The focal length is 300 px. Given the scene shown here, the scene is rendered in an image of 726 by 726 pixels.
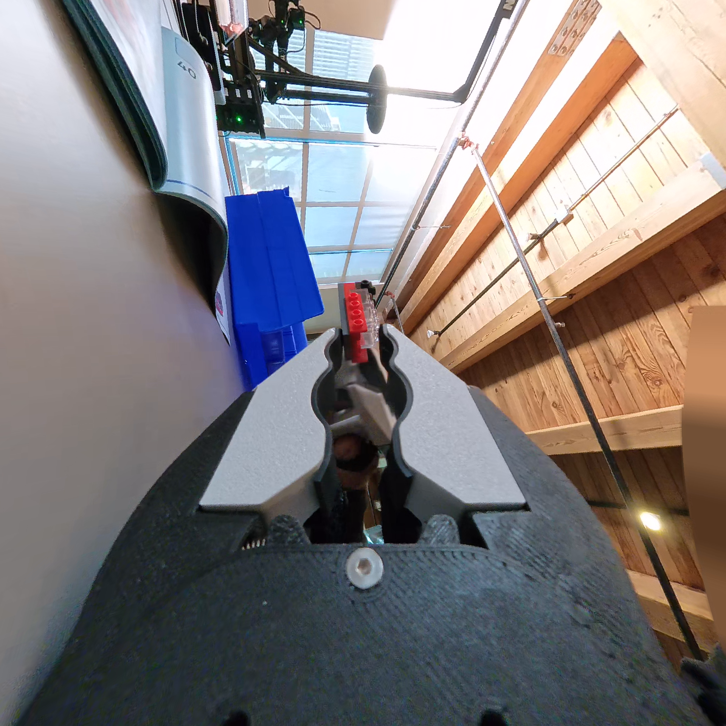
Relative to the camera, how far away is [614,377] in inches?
95.61

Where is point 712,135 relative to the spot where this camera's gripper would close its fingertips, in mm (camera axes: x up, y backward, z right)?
(942, -1134, 1474)

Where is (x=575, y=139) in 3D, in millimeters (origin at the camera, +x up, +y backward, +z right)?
(1811, -2467, 1722)

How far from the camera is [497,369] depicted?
12.208 ft

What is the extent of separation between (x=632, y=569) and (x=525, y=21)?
14.085 feet

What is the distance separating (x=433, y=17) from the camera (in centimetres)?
207.4

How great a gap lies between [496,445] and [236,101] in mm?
1573

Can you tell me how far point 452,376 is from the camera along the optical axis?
0.100 metres

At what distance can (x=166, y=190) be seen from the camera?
136mm

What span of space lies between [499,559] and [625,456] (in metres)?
3.231

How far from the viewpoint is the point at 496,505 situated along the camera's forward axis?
0.209 ft

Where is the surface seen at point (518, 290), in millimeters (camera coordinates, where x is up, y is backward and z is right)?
(775, -3244, 1653)

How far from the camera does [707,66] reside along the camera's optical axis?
1.272 m

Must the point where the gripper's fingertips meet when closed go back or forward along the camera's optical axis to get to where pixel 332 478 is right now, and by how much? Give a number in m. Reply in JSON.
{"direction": "back", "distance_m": 0.074}

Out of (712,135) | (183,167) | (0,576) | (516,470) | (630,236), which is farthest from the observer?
(630,236)

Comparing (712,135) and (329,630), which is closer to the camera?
(329,630)

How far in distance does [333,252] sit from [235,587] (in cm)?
454.7

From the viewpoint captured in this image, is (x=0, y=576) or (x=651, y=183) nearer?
(x=0, y=576)

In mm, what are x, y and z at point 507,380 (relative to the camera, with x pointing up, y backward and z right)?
(-211, -3572, 1692)

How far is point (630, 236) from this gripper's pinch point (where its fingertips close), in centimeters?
258.6

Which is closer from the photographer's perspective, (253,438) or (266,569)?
(266,569)

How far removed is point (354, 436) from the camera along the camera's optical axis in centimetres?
22.7

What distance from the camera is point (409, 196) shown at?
3.614 metres

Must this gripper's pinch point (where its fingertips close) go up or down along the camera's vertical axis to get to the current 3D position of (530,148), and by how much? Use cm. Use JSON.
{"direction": "up", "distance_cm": 176.7}

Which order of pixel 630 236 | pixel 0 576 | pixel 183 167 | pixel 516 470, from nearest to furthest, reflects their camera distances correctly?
pixel 0 576 → pixel 516 470 → pixel 183 167 → pixel 630 236

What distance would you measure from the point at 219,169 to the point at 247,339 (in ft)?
0.686

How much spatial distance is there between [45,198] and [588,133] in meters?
3.429
